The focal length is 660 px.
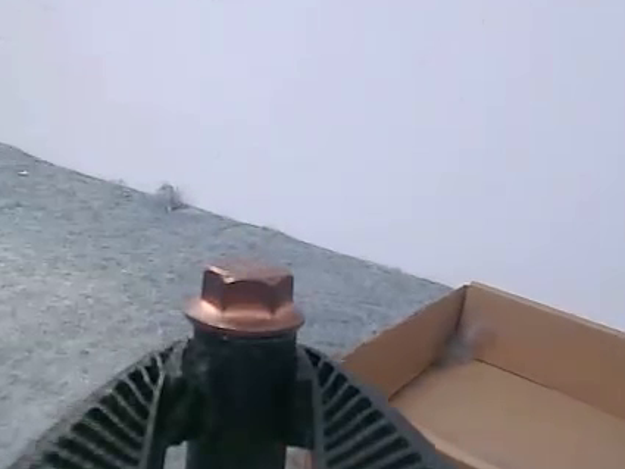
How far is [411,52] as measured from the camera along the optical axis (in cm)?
46.0

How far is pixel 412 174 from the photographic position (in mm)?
479

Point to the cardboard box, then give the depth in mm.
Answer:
[565,431], 320 mm

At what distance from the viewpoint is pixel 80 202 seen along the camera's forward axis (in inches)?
21.73

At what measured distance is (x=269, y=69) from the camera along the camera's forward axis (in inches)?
20.23

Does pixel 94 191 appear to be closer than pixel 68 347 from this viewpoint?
No

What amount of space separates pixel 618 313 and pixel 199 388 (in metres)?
0.39

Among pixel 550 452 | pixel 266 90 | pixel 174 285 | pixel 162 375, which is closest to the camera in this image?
pixel 162 375

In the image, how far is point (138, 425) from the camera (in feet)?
0.32

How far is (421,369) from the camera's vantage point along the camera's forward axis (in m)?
0.34

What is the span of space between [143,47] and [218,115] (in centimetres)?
9.5

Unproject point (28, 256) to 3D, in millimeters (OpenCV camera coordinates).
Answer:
(-187, 15, 431)

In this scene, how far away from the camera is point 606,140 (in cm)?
41.6

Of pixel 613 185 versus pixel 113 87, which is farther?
pixel 113 87

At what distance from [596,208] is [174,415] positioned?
0.38 metres

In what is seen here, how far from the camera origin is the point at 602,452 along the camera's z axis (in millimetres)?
309

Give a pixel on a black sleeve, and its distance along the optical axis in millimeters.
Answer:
[238,418], 112 millimeters

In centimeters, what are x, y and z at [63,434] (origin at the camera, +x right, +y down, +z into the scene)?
(-3.4, 2.8, 9.1)

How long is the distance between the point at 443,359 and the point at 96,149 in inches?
15.91

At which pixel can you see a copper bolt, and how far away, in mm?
(243, 296), 111 mm
